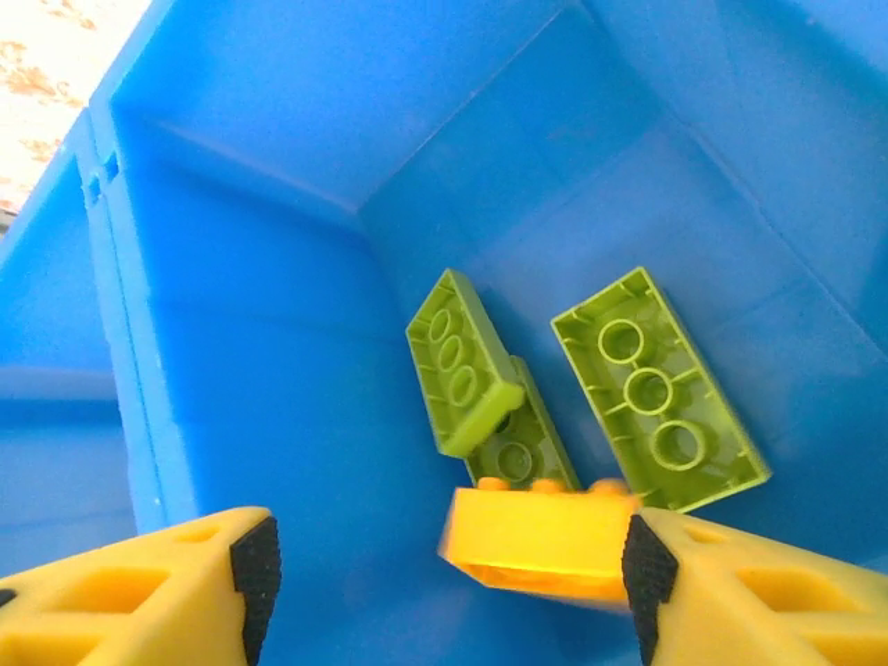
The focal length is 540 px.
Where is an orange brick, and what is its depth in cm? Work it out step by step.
Location: (534, 539)
Opposite edges: (531, 592), (544, 490)
Apparent span = √((544 - 531)² + (592 - 490)²) = 103 px
Real span ≈ 2.6 cm
Depth = focal length · real span / apparent span = 540 · 2.6 / 103 = 13.6 cm
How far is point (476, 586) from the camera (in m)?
0.158
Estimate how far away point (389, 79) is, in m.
0.196
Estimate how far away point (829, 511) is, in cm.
14.1
